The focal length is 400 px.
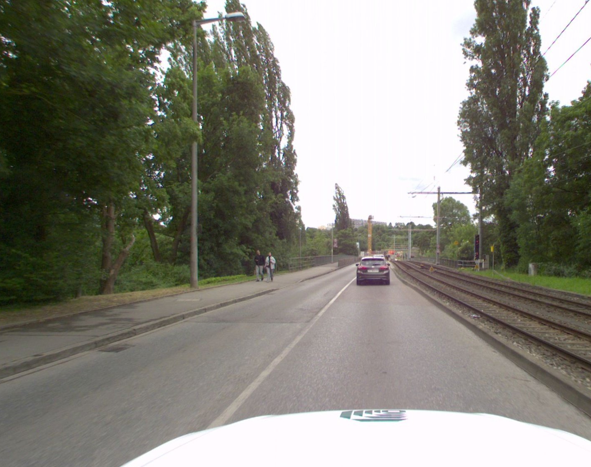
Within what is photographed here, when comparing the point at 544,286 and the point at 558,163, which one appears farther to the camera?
the point at 558,163

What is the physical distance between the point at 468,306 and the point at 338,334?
7.05 meters

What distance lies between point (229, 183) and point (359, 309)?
679 inches

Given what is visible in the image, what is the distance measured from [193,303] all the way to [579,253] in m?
25.4

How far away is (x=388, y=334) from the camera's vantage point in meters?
7.54

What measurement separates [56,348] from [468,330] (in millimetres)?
7186

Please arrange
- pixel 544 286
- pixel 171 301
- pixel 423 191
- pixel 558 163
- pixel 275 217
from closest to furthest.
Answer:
pixel 171 301 < pixel 544 286 < pixel 558 163 < pixel 423 191 < pixel 275 217

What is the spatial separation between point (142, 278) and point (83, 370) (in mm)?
16233

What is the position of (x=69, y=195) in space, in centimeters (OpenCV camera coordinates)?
(-602, -99, 1247)

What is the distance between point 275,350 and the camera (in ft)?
22.5

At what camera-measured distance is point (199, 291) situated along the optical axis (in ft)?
53.4

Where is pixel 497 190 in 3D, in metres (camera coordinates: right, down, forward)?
(18.49, -3.93, 34.35)

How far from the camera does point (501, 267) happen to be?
35733 millimetres

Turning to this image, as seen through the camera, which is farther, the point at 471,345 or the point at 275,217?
the point at 275,217

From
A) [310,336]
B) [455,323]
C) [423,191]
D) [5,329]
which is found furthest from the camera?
[423,191]

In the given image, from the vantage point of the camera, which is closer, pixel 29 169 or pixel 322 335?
pixel 322 335

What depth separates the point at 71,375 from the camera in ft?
19.6

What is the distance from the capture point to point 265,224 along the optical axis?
38653 millimetres

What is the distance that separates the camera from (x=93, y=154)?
28.2 feet

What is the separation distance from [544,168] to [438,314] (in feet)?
63.5

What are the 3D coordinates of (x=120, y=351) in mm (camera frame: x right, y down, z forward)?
(-2880, 2007, 7400)

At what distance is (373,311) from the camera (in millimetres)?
10972

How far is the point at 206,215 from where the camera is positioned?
27.0 m
